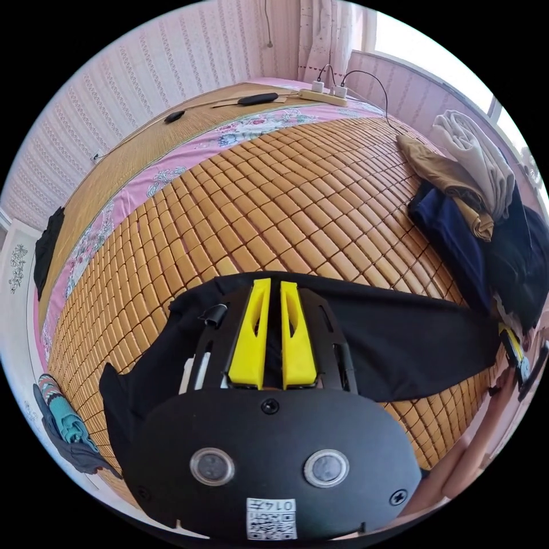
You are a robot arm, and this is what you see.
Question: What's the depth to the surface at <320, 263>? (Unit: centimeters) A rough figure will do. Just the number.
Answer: 23

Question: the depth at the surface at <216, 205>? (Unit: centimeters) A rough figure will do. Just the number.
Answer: 27

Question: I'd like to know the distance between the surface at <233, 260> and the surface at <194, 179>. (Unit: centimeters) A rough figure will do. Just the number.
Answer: 25

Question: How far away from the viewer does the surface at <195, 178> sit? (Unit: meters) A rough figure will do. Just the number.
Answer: 0.31

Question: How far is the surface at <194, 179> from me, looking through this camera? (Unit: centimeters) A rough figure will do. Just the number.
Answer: 30

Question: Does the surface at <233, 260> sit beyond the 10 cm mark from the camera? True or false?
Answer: True

